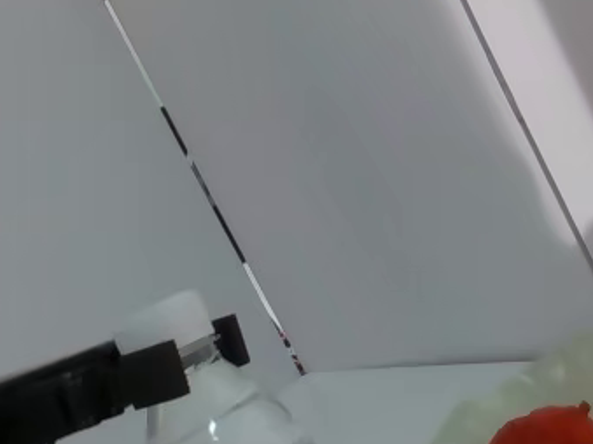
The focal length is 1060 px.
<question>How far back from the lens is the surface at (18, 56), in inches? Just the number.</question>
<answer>37</answer>
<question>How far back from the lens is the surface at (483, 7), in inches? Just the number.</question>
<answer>25</answer>
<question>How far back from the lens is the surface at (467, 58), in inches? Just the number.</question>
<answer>26</answer>
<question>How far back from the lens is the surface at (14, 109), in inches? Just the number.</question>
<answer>36</answer>
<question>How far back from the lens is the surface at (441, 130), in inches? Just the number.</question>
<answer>28</answer>
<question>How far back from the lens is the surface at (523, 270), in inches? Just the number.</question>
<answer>28</answer>
